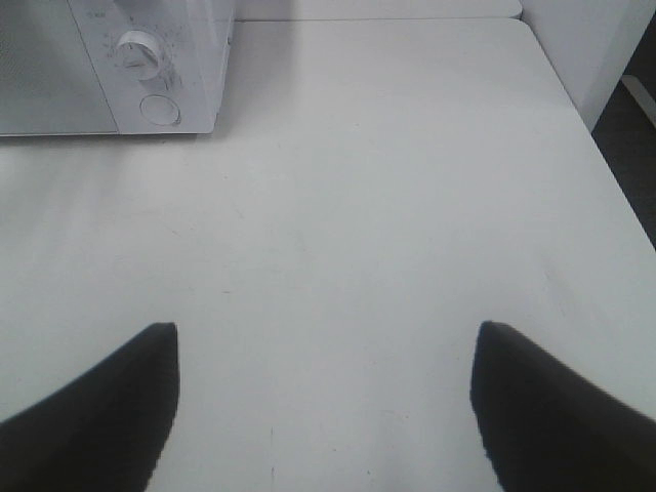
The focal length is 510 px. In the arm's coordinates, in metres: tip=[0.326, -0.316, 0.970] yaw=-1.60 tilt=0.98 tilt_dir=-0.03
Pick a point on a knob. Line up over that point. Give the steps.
Knob: pixel (139, 50)
Going straight down, the gripper lands: below the image
Error right in the image: about -0.147 m
Error up in the image: about 0.318 m
Image right, in the arm's axes = (cos(yaw), sin(yaw)) = (cos(-1.60), sin(-1.60)) = (-0.029, -1.000)
Image up, in the arm's axes = (-sin(yaw), cos(yaw)) = (1.000, -0.029)
Move = error right * image right + error up * image up = -0.147 * (-0.029, -1.000) + 0.318 * (1.000, -0.029) = (0.322, 0.138) m
Goal = tip + move = (0.326, -0.316) + (0.322, 0.138) = (0.648, -0.178) m
Length of the move = sqrt(0.322^2 + 0.138^2) = 0.350 m
Lined up to begin with (within 0.02 m)? 0.350 >= 0.02, so no
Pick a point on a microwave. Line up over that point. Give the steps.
Microwave: pixel (119, 67)
Going straight down, the gripper lands: below the image
Error right in the image: about -0.176 m
Error up in the image: about 0.331 m
Image right, in the arm's axes = (cos(yaw), sin(yaw)) = (cos(-1.60), sin(-1.60)) = (-0.029, -1.000)
Image up, in the arm's axes = (-sin(yaw), cos(yaw)) = (1.000, -0.029)
Move = error right * image right + error up * image up = -0.176 * (-0.029, -1.000) + 0.331 * (1.000, -0.029) = (0.336, 0.166) m
Goal = tip + move = (0.326, -0.316) + (0.336, 0.166) = (0.662, -0.150) m
Length of the move = sqrt(0.336^2 + 0.166^2) = 0.375 m
Lined up to begin with (within 0.02 m)? 0.375 >= 0.02, so no
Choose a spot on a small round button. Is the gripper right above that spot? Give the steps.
Small round button: pixel (160, 110)
Going straight down, the gripper lands: below the image
Error right in the image: about -0.152 m
Error up in the image: about 0.329 m
Image right, in the arm's axes = (cos(yaw), sin(yaw)) = (cos(-1.60), sin(-1.60)) = (-0.029, -1.000)
Image up, in the arm's axes = (-sin(yaw), cos(yaw)) = (1.000, -0.029)
Move = error right * image right + error up * image up = -0.152 * (-0.029, -1.000) + 0.329 * (1.000, -0.029) = (0.333, 0.142) m
Goal = tip + move = (0.326, -0.316) + (0.333, 0.142) = (0.659, -0.174) m
Length of the move = sqrt(0.333^2 + 0.142^2) = 0.362 m
Lined up (within 0.02 m)? 0.362 >= 0.02, so no
